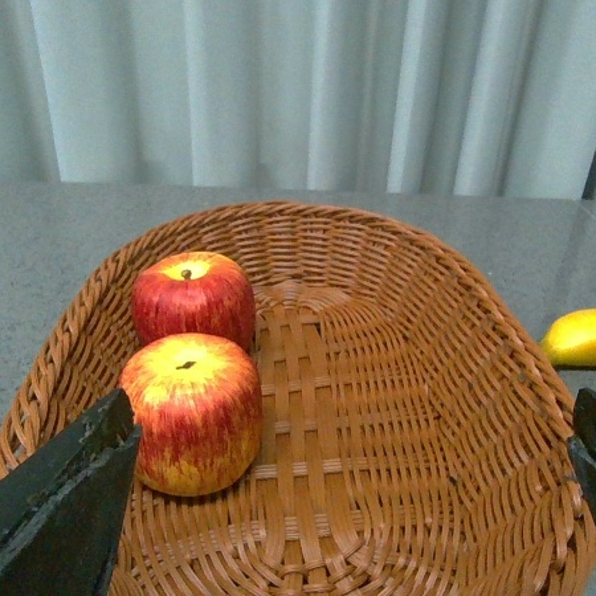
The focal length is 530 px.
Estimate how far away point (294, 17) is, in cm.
57.9
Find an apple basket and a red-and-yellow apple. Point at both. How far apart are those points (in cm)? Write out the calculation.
Apple basket: pixel (412, 470), depth ≈ 26.3 cm
Red-and-yellow apple: pixel (195, 292), depth ≈ 28.7 cm
Difference across the image ≈ 14.3 cm
Depth difference = 28.7 - 26.3 = 2.4 cm
Straight-line distance = sqrt(difference across the image^2 + depth difference^2) = sqrt(14.3^2 + 2.4^2) = 14.5 cm
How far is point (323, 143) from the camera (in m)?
0.63
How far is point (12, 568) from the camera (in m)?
0.06
